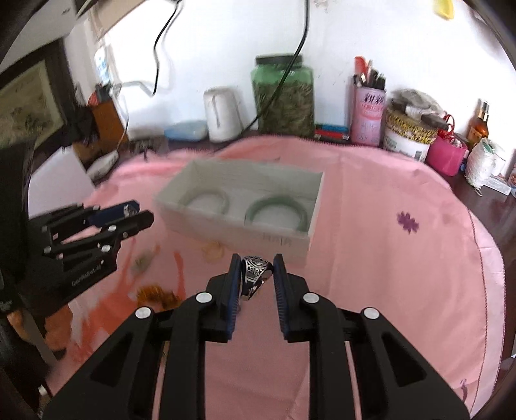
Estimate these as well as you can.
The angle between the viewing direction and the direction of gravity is 44°.
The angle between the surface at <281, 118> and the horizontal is 88°.
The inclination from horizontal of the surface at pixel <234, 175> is 85°.
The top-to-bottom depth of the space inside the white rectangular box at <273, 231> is 4.4 cm.
